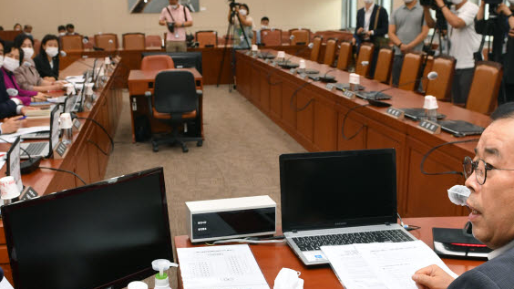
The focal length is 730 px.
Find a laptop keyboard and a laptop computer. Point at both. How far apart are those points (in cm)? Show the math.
Laptop keyboard: at (351, 239), depth: about 210.0 cm
Laptop computer: at (338, 201), depth: about 215.8 cm
Difference across the image: about 11.5 cm
Depth difference = 215.8 - 210.0 = 5.8 cm
Distance = sqrt(difference across the image^2 + depth difference^2) = sqrt(11.5^2 + 5.8^2) = 12.9 cm
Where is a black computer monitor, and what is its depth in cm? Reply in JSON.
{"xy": [87, 248], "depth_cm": 190.6}
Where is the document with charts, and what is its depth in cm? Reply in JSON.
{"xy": [381, 268], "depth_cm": 193.1}
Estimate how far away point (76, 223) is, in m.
1.873
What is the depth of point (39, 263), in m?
1.822
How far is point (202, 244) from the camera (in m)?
2.090
